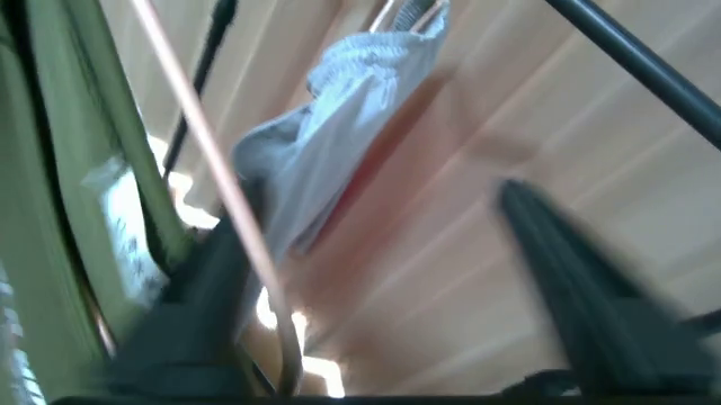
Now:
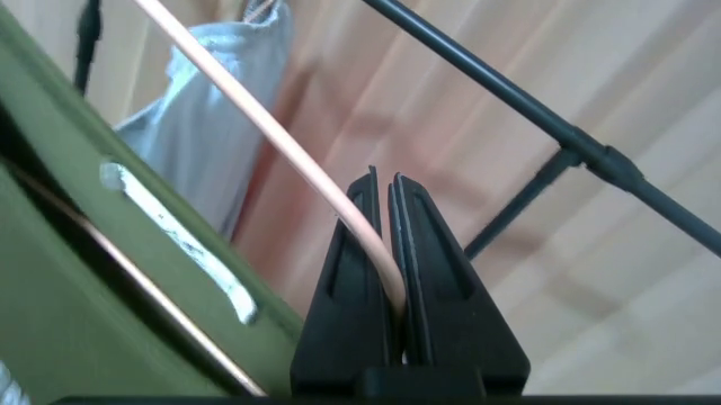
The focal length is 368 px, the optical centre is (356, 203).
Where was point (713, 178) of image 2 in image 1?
out of view
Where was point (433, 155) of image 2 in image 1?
[573, 194]
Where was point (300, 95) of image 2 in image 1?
[424, 102]
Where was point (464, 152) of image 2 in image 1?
[616, 198]
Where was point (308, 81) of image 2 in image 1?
[437, 90]
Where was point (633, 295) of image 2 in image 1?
out of view
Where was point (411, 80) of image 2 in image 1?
[568, 104]
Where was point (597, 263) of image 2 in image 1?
out of view
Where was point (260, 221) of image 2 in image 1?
[350, 225]
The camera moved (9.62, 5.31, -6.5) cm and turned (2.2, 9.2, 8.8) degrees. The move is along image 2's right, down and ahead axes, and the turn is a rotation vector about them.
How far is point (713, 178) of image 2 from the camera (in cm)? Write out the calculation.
Match in image 1: out of view, so can't triangulate
Depth ≈ 55.6 cm
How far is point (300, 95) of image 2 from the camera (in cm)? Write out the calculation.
Match in image 1: (424, 102)
Lens distortion: small
With the camera's turn undone = (424, 102) rotated by (-2.2, -9.2, -8.8) degrees = (349, 114)
Shift in x = 349 − 300 = 49 px
Pixels from centre = 349 − 356 = -7 px
Depth = (focal length × move right − pixels from centre × move ahead) ÷ shift = (368 × 9.62 − (-7) × (-6.5)) ÷ 49 = (3540.16 − 45.5) ÷ 49 = 3494.66 ÷ 49 = 71.3 cm
